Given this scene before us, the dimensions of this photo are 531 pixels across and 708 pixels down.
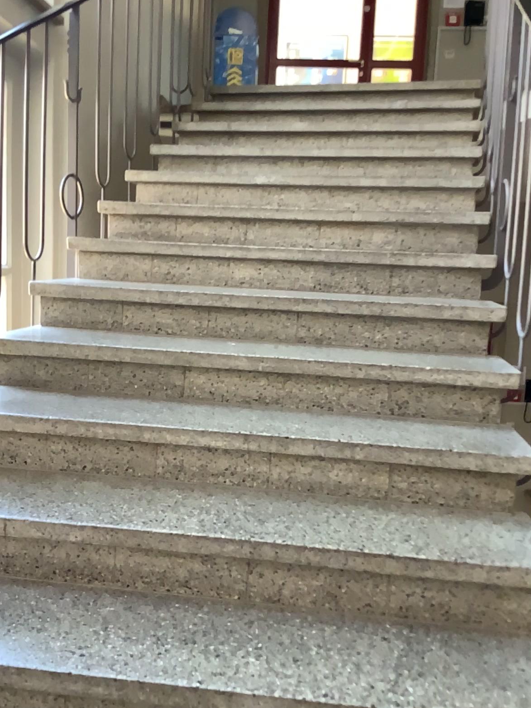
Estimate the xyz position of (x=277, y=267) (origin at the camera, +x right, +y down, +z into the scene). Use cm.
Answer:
(4, -33, 271)

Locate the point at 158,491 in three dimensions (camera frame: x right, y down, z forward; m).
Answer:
(-0.27, 0.35, 1.82)

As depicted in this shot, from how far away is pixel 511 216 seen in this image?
2.29 meters

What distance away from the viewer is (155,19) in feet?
11.9

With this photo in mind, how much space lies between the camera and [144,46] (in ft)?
11.8

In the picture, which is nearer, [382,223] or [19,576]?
[19,576]

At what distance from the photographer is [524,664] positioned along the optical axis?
1422mm

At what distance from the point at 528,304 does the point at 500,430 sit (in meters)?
0.40

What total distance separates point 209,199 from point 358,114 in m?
1.18

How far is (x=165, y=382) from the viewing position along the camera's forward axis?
220cm

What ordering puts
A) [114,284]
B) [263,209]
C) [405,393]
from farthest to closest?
[263,209]
[114,284]
[405,393]

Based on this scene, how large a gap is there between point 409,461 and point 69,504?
84cm

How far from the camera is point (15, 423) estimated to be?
1953 millimetres

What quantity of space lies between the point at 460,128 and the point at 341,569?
2655 millimetres

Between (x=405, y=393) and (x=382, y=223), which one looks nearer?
(x=405, y=393)

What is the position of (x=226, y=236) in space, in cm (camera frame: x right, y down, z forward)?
(-16, -48, 292)

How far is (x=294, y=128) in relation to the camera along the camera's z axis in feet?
12.6

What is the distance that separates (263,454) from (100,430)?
0.44 metres

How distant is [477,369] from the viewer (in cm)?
210

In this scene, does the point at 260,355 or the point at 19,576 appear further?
the point at 260,355

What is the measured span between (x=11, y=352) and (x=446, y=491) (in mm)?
1363

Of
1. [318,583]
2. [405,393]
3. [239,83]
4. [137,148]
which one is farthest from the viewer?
[239,83]

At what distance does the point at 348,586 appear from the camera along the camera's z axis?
5.20ft
